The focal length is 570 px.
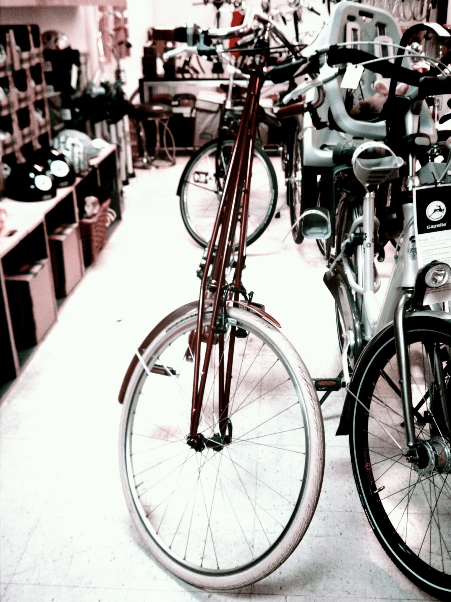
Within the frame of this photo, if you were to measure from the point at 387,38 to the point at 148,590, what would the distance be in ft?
6.74

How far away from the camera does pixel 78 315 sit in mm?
2844

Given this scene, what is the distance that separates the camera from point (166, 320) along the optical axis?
148 centimetres

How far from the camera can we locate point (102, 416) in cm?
210

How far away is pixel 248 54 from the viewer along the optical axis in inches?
70.7

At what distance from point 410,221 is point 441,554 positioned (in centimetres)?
85

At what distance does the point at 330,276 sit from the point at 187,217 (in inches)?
71.6

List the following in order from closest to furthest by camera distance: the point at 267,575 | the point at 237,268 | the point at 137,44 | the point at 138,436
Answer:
the point at 267,575, the point at 237,268, the point at 138,436, the point at 137,44

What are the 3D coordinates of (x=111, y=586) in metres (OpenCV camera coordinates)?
(-0.29, 0.72, 1.43)

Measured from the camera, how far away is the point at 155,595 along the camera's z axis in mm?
1408

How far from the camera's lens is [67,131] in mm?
3266

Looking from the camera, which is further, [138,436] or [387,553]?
[138,436]

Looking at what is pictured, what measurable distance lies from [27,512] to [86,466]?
24 cm

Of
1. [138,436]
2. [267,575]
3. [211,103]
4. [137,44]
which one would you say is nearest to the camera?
[267,575]

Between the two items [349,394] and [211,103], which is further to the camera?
[211,103]

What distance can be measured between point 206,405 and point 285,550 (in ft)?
1.44

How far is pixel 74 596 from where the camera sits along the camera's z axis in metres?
1.41

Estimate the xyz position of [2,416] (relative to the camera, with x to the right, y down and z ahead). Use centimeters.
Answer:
(-82, 43, 209)

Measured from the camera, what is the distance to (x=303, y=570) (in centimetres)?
147

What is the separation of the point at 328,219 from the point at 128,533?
114cm

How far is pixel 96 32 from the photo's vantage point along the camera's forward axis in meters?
4.34

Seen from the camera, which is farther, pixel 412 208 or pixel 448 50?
pixel 448 50

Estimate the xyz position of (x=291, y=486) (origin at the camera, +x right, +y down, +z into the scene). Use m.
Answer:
(0.21, 0.58, 1.77)
